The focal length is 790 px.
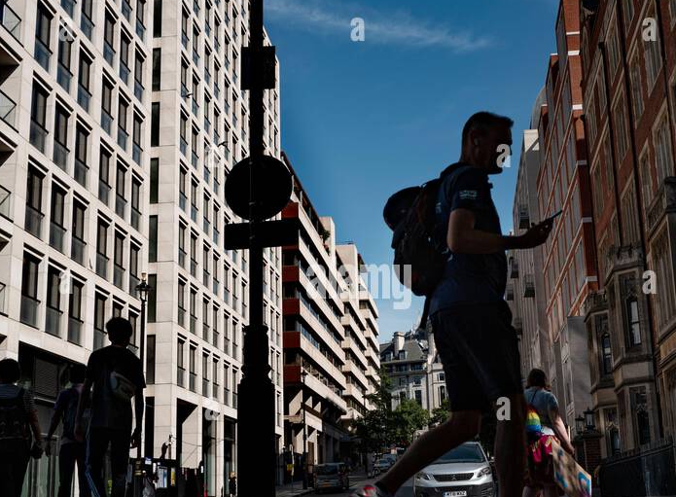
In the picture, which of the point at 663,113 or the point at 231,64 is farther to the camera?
the point at 231,64

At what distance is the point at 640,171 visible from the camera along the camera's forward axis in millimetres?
26830

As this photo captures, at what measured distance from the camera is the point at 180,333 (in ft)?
122

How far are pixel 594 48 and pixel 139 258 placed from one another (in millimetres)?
21739

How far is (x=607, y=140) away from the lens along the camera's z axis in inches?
1258

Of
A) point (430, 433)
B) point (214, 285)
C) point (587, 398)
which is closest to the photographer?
point (430, 433)

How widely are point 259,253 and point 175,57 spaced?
35.5 metres

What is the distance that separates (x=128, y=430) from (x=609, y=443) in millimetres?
29612

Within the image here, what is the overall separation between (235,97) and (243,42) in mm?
7098

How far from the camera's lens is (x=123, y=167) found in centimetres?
3418

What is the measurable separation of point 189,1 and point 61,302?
22197 mm

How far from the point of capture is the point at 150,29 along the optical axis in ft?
129

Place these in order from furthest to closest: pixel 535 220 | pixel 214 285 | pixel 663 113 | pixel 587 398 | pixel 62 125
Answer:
1. pixel 535 220
2. pixel 214 285
3. pixel 587 398
4. pixel 62 125
5. pixel 663 113

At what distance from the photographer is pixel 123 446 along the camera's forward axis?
7106mm

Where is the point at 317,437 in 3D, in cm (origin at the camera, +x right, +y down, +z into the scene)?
(-195, 1803, 7443)

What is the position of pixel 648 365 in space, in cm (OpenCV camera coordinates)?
(1000, 377, 2508)

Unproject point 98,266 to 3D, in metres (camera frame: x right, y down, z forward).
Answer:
(-9.05, 0.72, 30.42)

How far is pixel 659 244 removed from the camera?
23.7m

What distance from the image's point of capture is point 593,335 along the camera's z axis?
3265 centimetres

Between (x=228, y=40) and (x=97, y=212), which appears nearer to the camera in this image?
(x=97, y=212)

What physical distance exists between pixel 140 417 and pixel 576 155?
34586 millimetres

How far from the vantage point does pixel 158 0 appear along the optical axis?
135 ft

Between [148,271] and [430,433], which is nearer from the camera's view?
[430,433]
